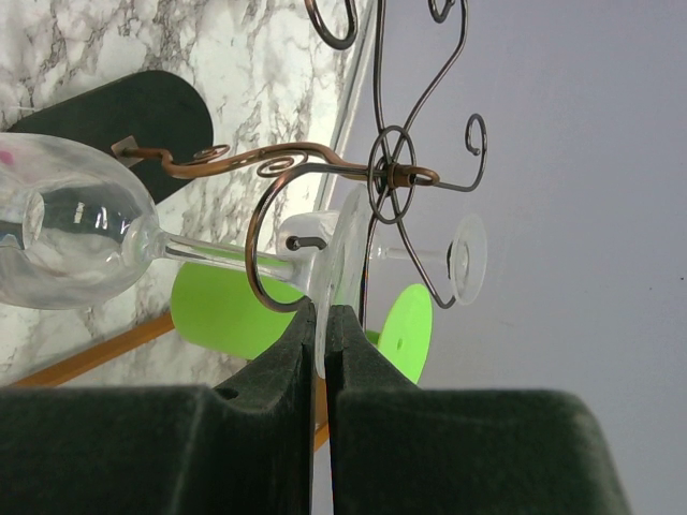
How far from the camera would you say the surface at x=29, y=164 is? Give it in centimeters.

roughly 15.9 centimeters

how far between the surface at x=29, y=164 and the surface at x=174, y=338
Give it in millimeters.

roughly 387 millimeters

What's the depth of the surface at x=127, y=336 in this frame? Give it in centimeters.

roughly 44.5 centimeters

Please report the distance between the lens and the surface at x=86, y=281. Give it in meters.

roughly 0.169 meters

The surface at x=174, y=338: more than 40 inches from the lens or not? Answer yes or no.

no

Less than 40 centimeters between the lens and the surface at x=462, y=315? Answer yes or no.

no

